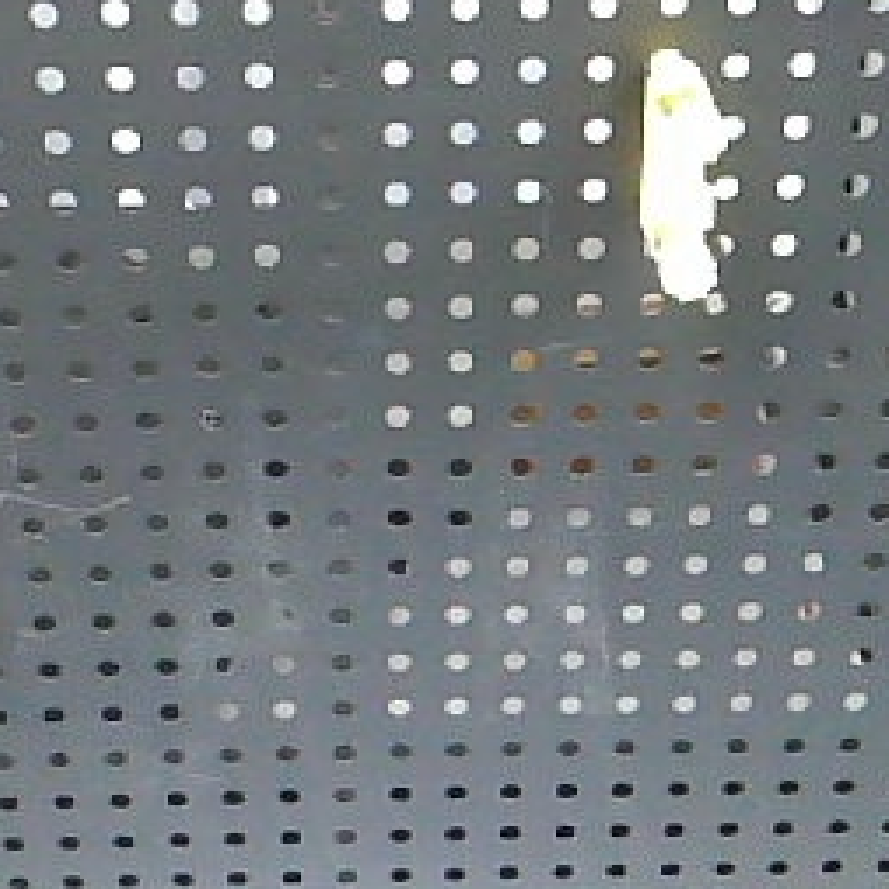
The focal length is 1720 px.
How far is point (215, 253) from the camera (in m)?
0.417
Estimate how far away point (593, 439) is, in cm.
44.1
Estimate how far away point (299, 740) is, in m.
0.481
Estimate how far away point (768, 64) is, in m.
0.397
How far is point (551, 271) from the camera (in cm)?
42.2
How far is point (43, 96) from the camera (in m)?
0.394
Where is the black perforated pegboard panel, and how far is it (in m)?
(103, 197), 0.407 m
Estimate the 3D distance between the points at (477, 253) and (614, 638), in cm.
12.3
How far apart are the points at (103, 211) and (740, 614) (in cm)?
20.4
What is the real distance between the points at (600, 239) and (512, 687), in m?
0.138
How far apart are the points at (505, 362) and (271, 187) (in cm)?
7.6
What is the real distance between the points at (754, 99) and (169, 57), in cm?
13.6
